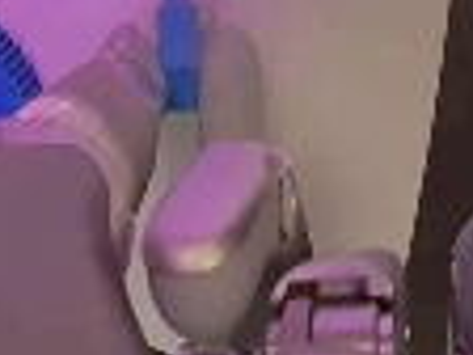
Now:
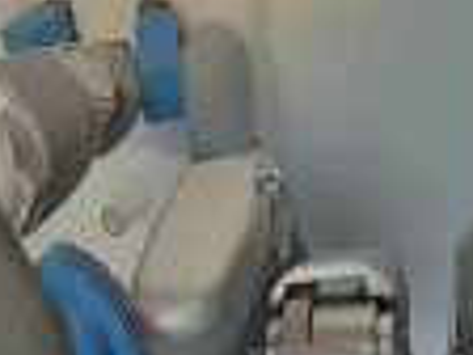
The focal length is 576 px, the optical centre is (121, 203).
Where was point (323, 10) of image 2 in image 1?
out of view
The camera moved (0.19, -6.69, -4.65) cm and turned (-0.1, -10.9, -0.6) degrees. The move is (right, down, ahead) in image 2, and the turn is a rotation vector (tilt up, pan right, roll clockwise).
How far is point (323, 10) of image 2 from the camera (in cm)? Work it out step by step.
Same point in image 1: out of view, so can't triangulate
Estimated depth ≈ 12.4 cm
